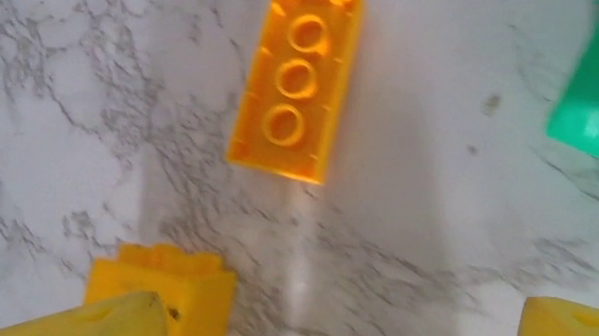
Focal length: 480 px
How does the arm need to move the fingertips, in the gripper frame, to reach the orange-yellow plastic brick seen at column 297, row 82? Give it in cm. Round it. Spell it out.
left by two centimetres / up by two centimetres / forward by eight centimetres
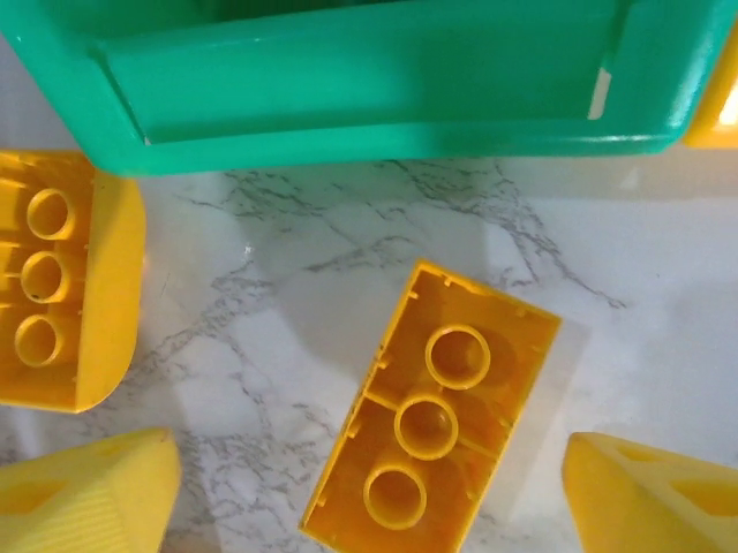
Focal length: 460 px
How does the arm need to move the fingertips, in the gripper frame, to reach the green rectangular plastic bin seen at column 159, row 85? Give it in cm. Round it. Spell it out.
left by four centimetres / up by seven centimetres / forward by two centimetres
